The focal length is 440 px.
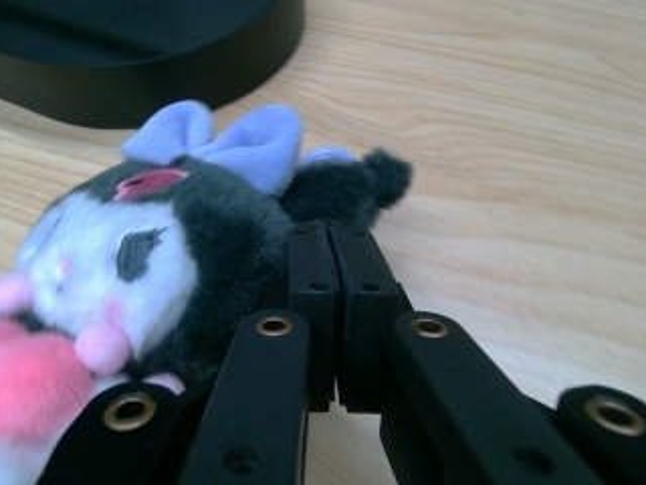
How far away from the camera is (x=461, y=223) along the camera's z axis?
0.152m

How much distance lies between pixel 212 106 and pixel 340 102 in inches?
2.09

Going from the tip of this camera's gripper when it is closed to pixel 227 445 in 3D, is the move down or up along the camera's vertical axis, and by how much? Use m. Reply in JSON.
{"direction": "down", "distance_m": 0.016}

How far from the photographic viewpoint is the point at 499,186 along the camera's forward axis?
0.161 metres

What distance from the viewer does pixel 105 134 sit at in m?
0.174

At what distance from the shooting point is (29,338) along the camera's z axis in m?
0.078

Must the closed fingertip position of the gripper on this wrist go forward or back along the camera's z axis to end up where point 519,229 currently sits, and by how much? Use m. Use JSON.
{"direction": "forward", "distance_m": 0.038}

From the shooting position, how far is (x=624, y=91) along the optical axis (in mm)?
190

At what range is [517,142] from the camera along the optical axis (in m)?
0.173

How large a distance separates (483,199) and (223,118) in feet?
0.348

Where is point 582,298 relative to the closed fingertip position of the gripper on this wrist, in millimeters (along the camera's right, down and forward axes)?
(77, 10, 24)

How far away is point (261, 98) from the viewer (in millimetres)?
187

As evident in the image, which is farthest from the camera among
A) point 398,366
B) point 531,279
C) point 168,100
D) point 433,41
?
point 433,41

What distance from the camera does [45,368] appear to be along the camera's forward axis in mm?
73

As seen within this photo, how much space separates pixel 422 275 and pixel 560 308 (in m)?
0.040

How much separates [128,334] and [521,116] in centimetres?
16.9

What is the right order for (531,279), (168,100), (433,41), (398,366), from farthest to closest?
(433,41) > (168,100) > (531,279) > (398,366)

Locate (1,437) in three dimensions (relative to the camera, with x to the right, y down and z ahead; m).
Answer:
(-0.051, 0.031, 0.065)

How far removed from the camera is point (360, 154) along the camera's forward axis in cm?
16.9

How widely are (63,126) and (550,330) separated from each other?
0.195 metres

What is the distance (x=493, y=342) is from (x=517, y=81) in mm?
121

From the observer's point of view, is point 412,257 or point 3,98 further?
point 3,98

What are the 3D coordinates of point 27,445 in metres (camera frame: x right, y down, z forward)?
(-0.048, 0.033, 0.067)

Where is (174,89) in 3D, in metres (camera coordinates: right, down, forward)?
(-0.057, -0.059, 0.164)

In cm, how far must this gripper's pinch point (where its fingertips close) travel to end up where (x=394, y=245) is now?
4.1

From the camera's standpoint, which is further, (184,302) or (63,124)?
(63,124)

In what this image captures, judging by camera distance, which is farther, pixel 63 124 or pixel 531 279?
pixel 63 124
